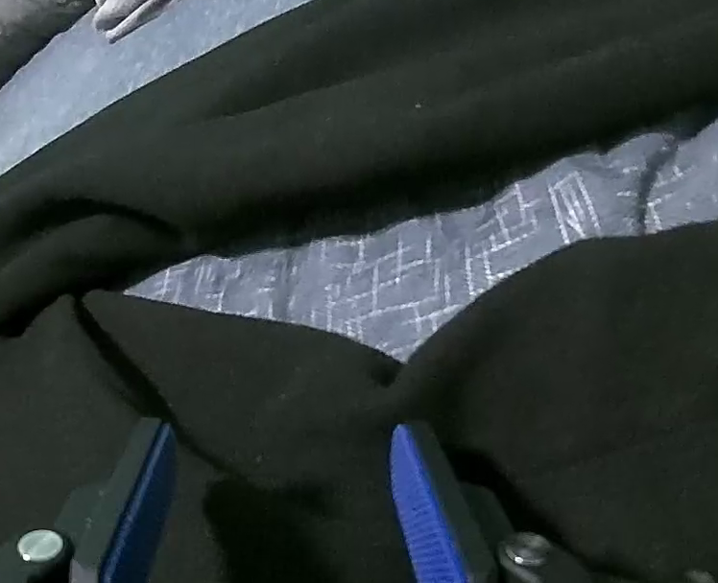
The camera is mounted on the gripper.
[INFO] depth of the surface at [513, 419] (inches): 5.1
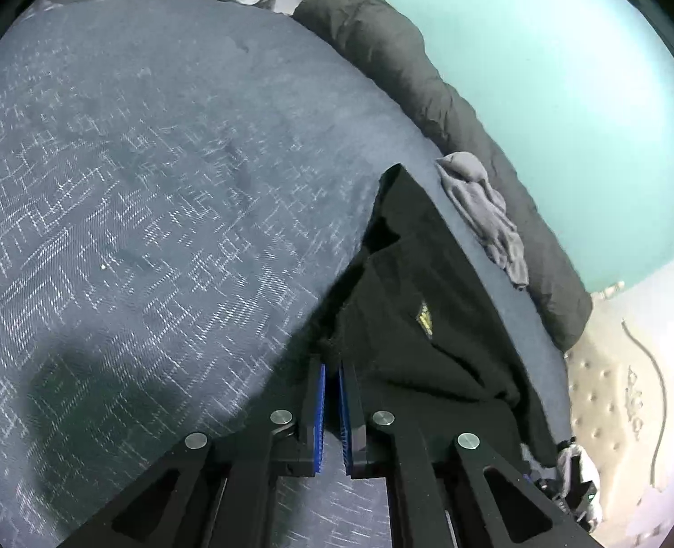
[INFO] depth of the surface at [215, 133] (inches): 7.1
